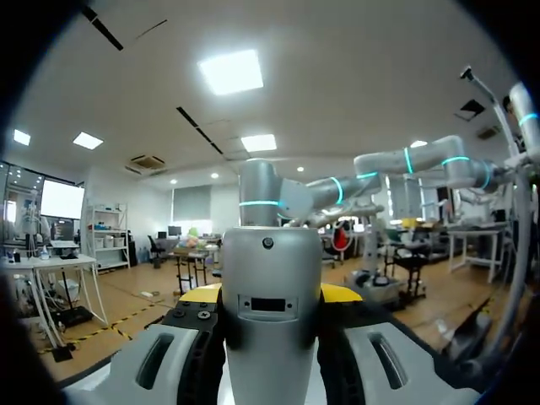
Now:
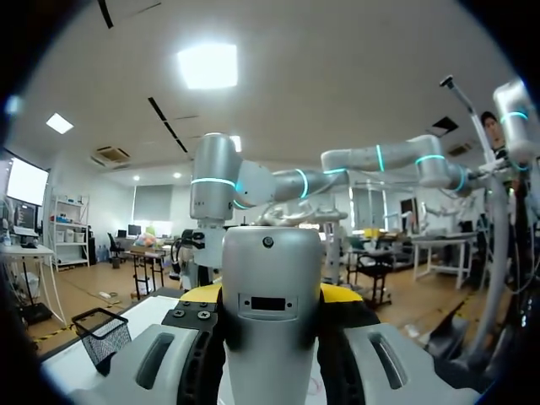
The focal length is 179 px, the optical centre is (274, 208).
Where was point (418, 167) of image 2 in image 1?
[444, 168]
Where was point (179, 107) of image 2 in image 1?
[209, 113]
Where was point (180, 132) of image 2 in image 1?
[214, 135]
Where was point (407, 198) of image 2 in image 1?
[443, 185]
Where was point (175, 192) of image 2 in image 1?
[213, 192]
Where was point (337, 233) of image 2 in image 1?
[374, 225]
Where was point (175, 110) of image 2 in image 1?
[206, 116]
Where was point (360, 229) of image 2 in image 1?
[398, 218]
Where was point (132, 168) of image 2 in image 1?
[169, 173]
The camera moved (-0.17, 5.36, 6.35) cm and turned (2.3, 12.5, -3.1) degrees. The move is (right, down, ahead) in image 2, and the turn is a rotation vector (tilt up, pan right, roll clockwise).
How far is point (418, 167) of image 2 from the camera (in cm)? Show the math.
Same point in image 1: (444, 168)
Lens distortion: too large to triangulate
Estimated depth: about 47.1 cm
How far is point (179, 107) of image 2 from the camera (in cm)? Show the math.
Same point in image 1: (209, 113)
Lens distortion: too large to triangulate
Estimated depth: about 192.8 cm
